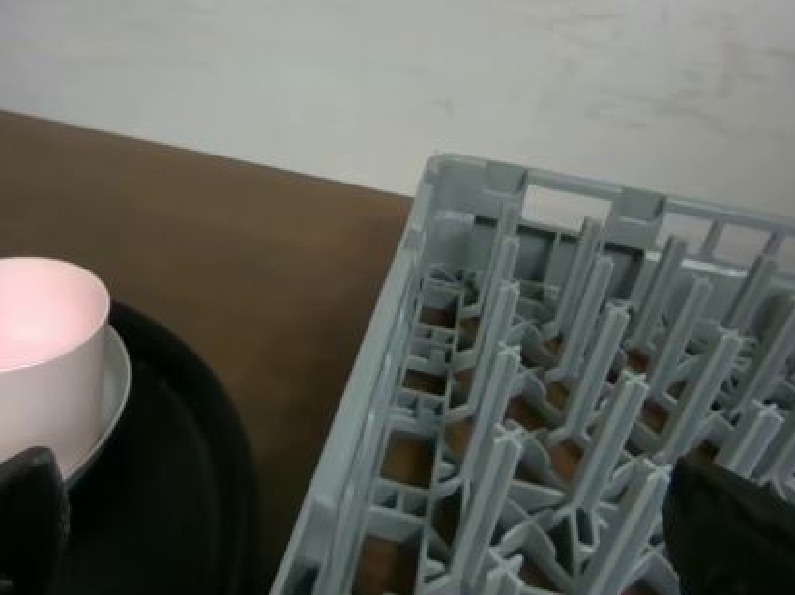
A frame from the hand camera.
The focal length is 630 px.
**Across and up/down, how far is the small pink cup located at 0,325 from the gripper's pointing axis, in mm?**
The gripper should go 163 millimetres to the left and 74 millimetres down.

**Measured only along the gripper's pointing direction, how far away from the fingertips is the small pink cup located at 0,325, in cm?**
16.7 centimetres forward.

